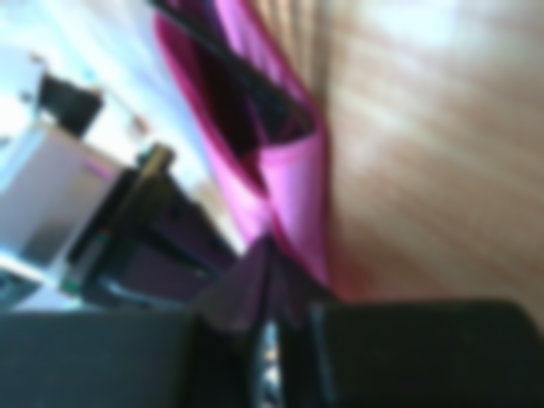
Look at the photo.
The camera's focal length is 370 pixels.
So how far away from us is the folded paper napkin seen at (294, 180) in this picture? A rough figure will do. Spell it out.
nine centimetres
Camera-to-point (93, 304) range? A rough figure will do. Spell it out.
sixteen centimetres
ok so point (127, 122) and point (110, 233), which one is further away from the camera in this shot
point (127, 122)
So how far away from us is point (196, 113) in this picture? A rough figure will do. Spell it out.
ten centimetres
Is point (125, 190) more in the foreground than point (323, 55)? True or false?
false
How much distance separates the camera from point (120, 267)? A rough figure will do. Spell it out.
fifteen centimetres
